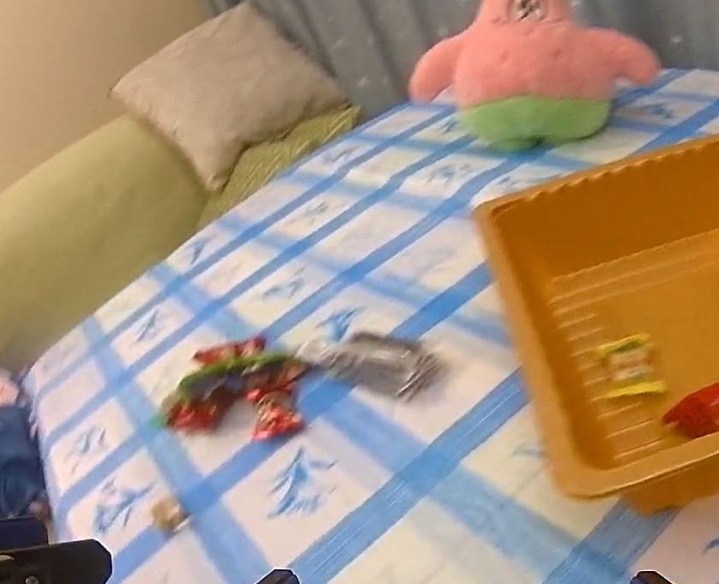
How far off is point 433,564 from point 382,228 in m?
0.389

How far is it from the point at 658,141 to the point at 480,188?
184 mm

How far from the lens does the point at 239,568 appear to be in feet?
1.103

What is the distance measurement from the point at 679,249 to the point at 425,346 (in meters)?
0.192

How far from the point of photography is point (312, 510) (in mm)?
352

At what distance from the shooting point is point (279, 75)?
1509 millimetres

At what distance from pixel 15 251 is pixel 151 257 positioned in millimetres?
345

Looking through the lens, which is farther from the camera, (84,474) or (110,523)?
(84,474)

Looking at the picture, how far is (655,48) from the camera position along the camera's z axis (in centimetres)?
88.5

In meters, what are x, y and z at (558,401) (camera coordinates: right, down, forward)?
(0.084, 0.045, 0.260)

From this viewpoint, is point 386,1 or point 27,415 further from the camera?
point 386,1

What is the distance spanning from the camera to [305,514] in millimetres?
352

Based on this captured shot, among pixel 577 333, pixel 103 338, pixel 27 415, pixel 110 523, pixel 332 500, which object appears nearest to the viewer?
pixel 332 500

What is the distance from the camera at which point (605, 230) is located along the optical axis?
1.406ft

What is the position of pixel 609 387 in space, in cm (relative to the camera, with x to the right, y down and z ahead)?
(13.7, 5.0, 33.4)

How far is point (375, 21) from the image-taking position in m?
1.368

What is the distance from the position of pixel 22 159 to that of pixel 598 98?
1.508m

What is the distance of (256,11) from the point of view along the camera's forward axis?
5.288 feet

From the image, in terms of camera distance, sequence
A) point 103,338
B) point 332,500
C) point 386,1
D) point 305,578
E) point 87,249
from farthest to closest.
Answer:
point 87,249 → point 386,1 → point 103,338 → point 332,500 → point 305,578

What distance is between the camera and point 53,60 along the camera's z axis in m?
1.576

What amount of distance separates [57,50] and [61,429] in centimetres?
141.2

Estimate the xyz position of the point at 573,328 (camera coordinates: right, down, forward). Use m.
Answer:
(0.134, 0.021, 0.391)

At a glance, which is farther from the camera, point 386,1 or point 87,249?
point 87,249
